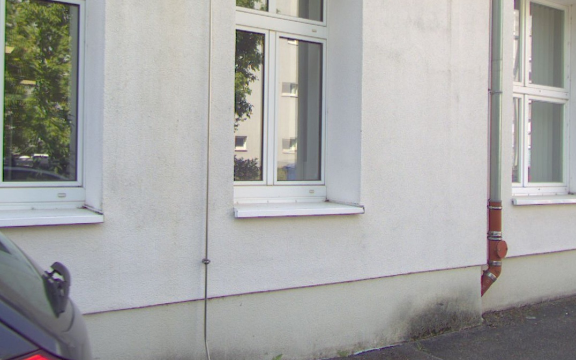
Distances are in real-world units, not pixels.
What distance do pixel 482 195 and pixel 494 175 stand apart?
0.34 m

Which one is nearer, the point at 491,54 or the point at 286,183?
the point at 286,183

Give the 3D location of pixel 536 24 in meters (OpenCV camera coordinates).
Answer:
(3.16, -1.92, 7.12)

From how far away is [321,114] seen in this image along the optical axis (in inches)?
178

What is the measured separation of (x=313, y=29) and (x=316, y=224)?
62.4 inches

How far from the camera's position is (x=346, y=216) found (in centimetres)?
418

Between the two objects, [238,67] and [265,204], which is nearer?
[265,204]

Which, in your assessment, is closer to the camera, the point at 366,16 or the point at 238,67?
the point at 366,16

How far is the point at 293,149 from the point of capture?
501 cm

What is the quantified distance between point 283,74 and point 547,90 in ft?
12.4

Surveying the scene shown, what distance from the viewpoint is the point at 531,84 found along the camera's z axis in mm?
6551

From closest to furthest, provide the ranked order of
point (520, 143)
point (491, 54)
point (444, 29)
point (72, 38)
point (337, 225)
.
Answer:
1. point (72, 38)
2. point (337, 225)
3. point (444, 29)
4. point (491, 54)
5. point (520, 143)

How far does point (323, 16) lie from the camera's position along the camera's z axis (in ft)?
14.7

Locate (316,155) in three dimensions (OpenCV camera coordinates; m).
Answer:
(0.23, -0.20, 4.52)

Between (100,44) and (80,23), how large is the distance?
46 centimetres

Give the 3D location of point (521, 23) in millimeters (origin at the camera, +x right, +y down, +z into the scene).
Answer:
(2701, -1764, 6460)

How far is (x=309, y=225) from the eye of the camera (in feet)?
13.0

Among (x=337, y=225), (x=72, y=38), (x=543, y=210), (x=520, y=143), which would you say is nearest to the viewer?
(x=72, y=38)

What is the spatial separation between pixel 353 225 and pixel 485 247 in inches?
68.8

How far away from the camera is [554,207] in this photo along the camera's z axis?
6.17 m

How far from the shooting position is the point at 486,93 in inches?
207

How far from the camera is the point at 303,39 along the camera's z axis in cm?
458

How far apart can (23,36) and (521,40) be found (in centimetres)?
693
